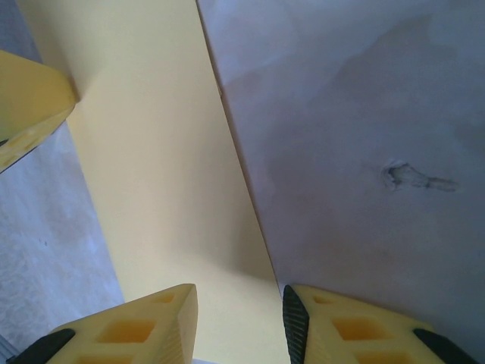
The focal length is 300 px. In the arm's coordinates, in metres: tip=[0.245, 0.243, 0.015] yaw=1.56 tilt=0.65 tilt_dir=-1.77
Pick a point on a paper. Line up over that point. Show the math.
Paper: at (151, 152)
Where the gripper would land: (257, 286)
Offset right in the image: about -0.047 m
Offset up in the image: about 0.039 m
Image right, in the arm's axes = (cos(yaw), sin(yaw)) = (cos(1.56), sin(1.56)) = (0.011, 1.000)
Image up, in the arm's axes = (-sin(yaw), cos(yaw)) = (-1.000, 0.011)
Move = offset right * image right + offset up * image up = -0.047 * (0.011, 1.000) + 0.039 * (-1.000, 0.011) = (-0.040, -0.047) m
Goal = tip + move = (0.245, 0.243) + (-0.040, -0.047) = (0.205, 0.196) m
Length of the move = sqrt((-0.040)^2 + (-0.047)^2) = 0.062 m
Lined up before the move (within 0.02 m)? 0.062 >= 0.02, so no
